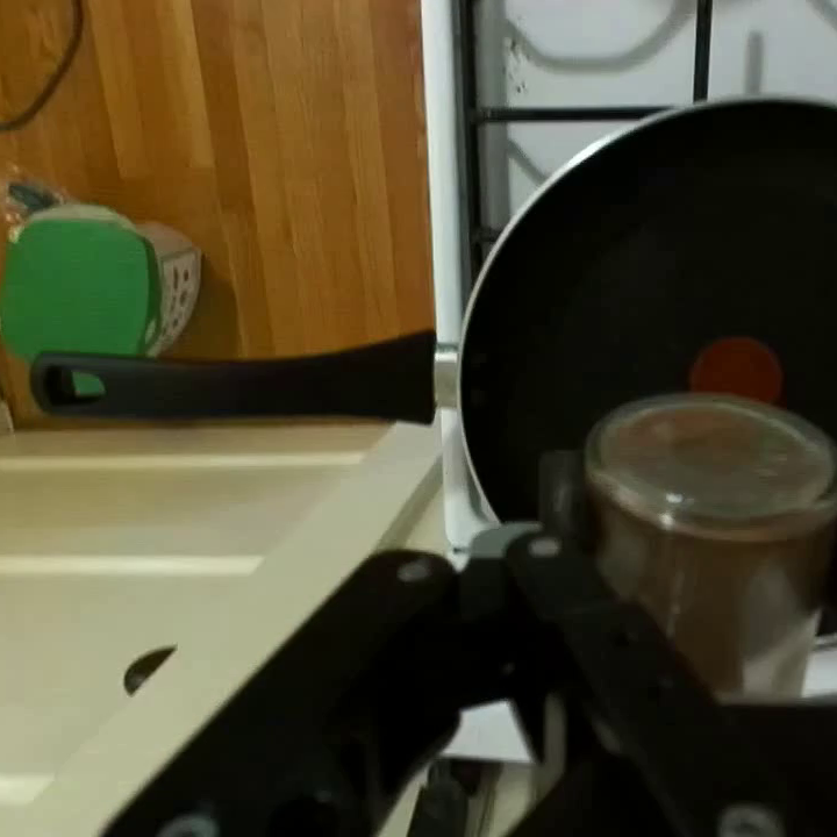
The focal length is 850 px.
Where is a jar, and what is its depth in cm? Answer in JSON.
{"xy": [717, 470], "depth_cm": 14.9}
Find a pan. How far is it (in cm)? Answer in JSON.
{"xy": [770, 245], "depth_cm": 40.3}
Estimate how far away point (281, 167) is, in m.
1.441
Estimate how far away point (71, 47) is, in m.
1.439
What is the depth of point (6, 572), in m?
1.056
